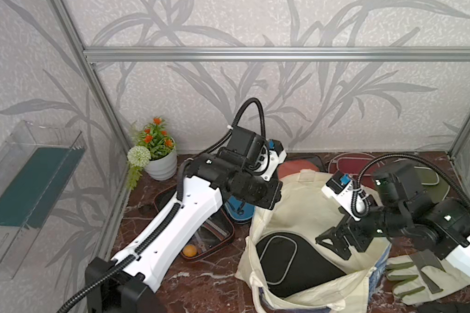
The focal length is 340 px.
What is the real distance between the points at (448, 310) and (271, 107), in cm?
78.1
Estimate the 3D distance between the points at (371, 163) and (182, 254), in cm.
60.1
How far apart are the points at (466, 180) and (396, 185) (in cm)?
82.6
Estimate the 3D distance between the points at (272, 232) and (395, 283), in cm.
36.3
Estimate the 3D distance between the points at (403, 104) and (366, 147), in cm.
20.2
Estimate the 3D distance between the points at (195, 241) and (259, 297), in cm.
33.4
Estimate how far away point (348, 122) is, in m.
1.184
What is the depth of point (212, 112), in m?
1.146
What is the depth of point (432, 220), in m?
0.488
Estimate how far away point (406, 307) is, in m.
0.880
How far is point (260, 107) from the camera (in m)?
0.714
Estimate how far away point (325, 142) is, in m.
1.244
